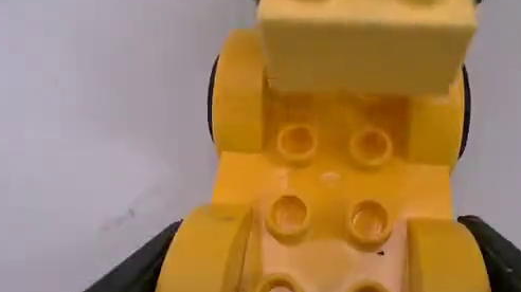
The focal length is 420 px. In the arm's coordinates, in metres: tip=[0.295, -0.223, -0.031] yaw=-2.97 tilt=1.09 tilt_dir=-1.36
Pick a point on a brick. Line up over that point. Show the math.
Brick: at (365, 52)
Going straight down, the gripper lands at: (324, 241)
Offset right in the image ≈ 0.011 m
Offset up in the image ≈ 0.016 m
Image right, in the arm's axes = (cos(yaw), sin(yaw)) = (cos(-2.97), sin(-2.97)) = (-0.985, -0.171)
Image up, in the arm's axes = (-sin(yaw), cos(yaw)) = (0.171, -0.985)
Move = offset right × image right + offset up × image up = 0.011 × (-0.985, -0.171) + 0.016 × (0.171, -0.985) = (-0.008, -0.018) m
New position = tip + move = (0.295, -0.223) + (-0.008, -0.018) = (0.287, -0.241) m
Length of the move = √((-0.008)² + (-0.018)²) = 0.01970 m
Already lined up (within 0.02 m)? 0.01970 < 0.02, so yes
